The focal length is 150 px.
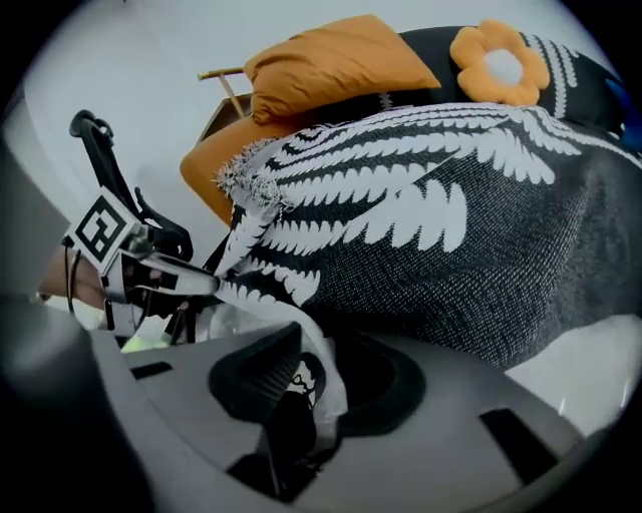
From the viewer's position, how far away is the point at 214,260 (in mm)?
974

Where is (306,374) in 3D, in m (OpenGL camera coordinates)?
(-0.040, -0.307, -0.320)

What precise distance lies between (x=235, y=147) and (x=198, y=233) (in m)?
0.960

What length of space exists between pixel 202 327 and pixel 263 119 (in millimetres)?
931

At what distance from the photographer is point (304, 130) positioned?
0.351m

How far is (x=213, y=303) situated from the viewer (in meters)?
0.572

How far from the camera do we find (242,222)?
0.242 metres

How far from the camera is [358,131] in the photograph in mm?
191

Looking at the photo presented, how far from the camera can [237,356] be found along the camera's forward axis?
0.175ft

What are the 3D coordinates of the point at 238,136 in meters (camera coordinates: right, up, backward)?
(-0.195, 0.270, -0.273)

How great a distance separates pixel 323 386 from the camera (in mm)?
314

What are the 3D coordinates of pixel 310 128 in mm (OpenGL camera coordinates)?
(-34, 351, -356)

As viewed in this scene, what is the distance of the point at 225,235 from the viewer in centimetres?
103.8

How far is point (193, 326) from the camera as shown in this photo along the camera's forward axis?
22.41 inches

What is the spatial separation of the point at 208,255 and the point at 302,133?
1.051m

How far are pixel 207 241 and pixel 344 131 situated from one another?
115.9cm
